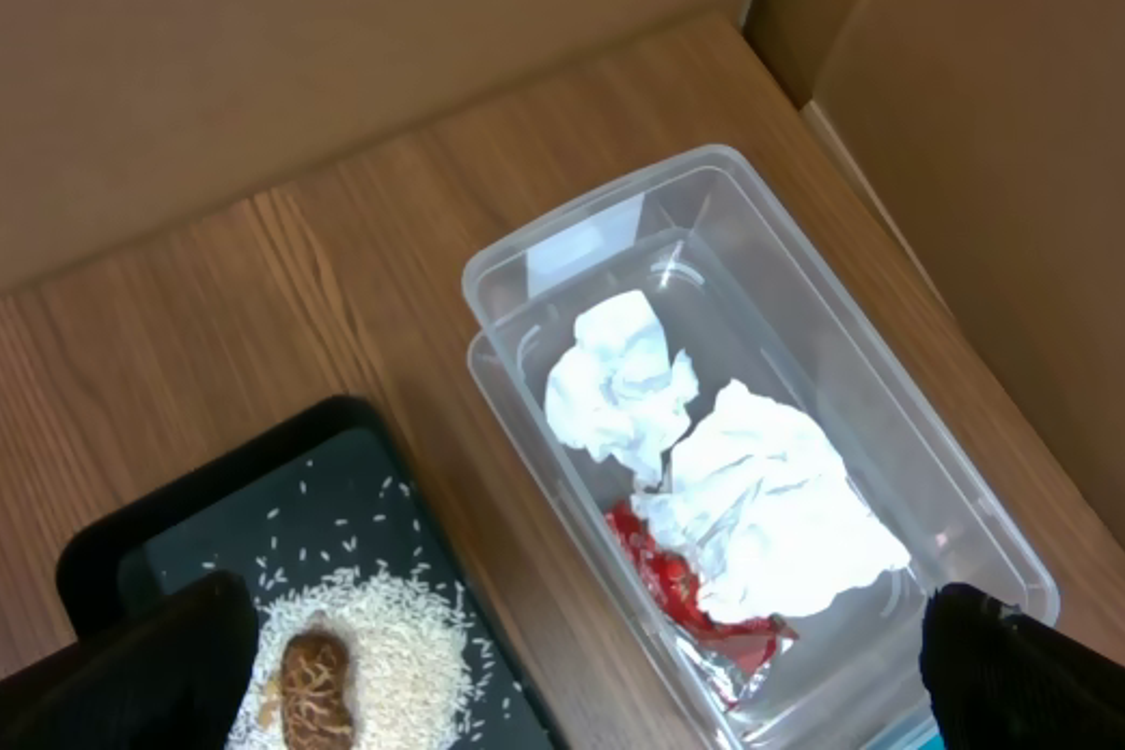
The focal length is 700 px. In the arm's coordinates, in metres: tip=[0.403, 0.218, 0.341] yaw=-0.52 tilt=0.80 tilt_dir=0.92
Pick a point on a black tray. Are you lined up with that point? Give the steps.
Black tray: pixel (199, 526)
Going straight down, the gripper lands at: (513, 606)
Error right in the picture ≈ -0.187 m
Error up in the picture ≈ 0.041 m
Picture right, in the arm's axes = (cos(yaw), sin(yaw)) = (cos(-0.52), sin(-0.52)) = (0.868, -0.497)
Picture up, in the arm's axes = (-sin(yaw), cos(yaw)) = (0.497, 0.868)
Move = error right × picture right + error up × picture up = -0.187 × (0.868, -0.497) + 0.041 × (0.497, 0.868) = (-0.142, 0.129) m
New position = tip + move = (0.403, 0.218) + (-0.142, 0.129) = (0.261, 0.347) m
Distance to move = √((-0.142)² + 0.129²) = 0.192 m
Lined up (within 0.02 m)? 0.192 ≥ 0.02, so no
